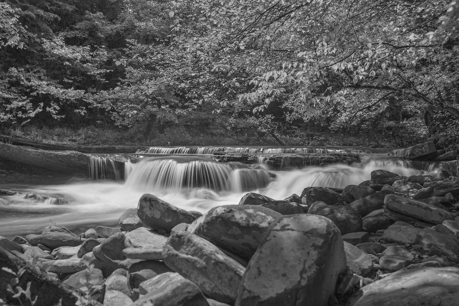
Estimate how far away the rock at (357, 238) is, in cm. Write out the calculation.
Opposite edges: (343, 240), (369, 236)
True size ≈ 31.7 cm
Size in pixels = √((369 − 343)² + (240 − 236)²) = 26 px
Focal length ≈ 510 px
Depth = focal length × true size / size in pixels = 510 × 31.7 / 26 = 621.8 cm
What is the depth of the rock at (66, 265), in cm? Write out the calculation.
Opposite edges: (41, 268), (83, 264)
True size ≈ 33.4 cm
Size in pixels = √((83 − 41)² + (268 − 264)²) = 42 px
Depth = focal length × true size / size in pixels = 510 × 33.4 / 42 = 405.6 cm
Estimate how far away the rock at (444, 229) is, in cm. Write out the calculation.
Opposite edges: (432, 227), (453, 234)
True size ≈ 18.2 cm
Size in pixels = √((453 − 432)² + (234 − 227)²) = 22 px
Depth = focal length × true size / size in pixels = 510 × 18.2 / 22 = 421.9 cm
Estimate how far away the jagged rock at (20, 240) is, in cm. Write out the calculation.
Opposite edges: (13, 237), (26, 243)
True size ≈ 19.1 cm
Size in pixels = √((26 − 13)² + (243 − 237)²) = 14 px
Depth = focal length × true size / size in pixels = 510 × 19.1 / 14 = 695.8 cm
